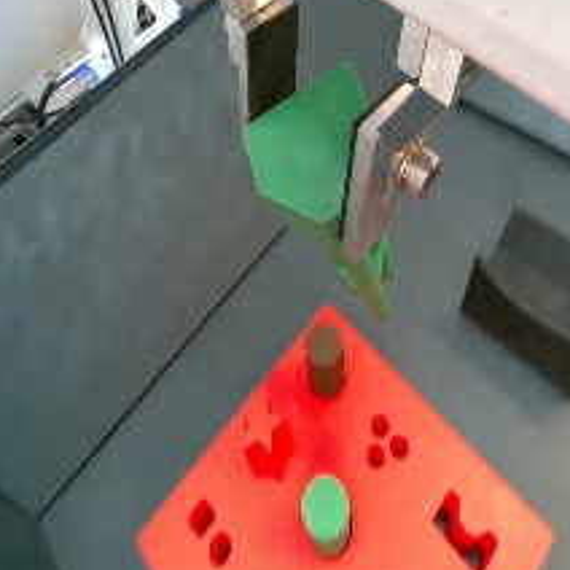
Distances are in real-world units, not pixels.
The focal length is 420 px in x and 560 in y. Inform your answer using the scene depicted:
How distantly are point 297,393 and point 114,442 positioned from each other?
20.4 centimetres

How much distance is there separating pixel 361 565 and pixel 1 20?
0.889m

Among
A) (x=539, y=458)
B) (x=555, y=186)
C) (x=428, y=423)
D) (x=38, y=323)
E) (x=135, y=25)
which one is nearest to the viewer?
(x=428, y=423)

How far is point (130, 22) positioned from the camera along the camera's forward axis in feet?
1.881

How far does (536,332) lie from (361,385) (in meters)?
0.167

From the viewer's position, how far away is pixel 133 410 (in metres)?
0.456

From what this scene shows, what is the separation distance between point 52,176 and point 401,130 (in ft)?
1.328

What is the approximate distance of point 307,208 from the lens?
0.132 m

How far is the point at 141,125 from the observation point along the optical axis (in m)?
0.445

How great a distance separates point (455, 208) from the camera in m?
0.513

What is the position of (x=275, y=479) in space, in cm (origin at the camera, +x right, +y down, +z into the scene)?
(-0.8, 12.1, 35.3)

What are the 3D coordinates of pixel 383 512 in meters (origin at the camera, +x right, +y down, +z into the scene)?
(0.077, 0.134, 0.334)

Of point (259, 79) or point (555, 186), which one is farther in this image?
point (555, 186)

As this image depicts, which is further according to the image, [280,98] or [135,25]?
[135,25]

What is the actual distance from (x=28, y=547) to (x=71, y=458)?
0.066 metres

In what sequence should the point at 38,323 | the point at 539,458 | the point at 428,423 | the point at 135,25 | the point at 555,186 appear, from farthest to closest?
1. the point at 135,25
2. the point at 555,186
3. the point at 38,323
4. the point at 539,458
5. the point at 428,423

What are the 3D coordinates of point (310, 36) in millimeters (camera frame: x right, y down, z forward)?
(33, -240, 532)

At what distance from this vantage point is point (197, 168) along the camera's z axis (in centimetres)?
47.4

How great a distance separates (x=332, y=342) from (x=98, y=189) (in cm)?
26.8

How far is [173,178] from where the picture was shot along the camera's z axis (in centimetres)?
46.2

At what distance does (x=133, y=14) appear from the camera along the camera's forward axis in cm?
56.9

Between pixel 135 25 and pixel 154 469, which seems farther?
pixel 135 25

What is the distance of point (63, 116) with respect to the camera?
431 mm
